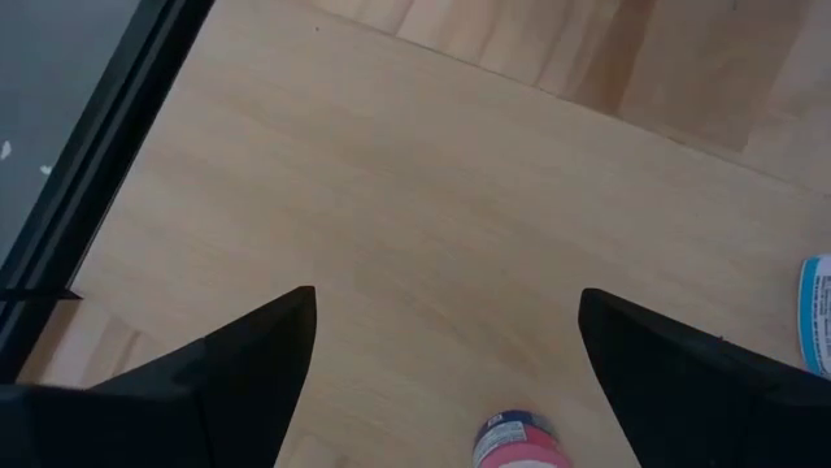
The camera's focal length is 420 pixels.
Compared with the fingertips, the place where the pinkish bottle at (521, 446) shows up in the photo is lower.
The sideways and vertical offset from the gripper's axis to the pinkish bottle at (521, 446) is 2.4 centimeters to the right and 5.7 centimeters down.
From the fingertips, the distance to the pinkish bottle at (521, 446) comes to 6.3 centimeters.
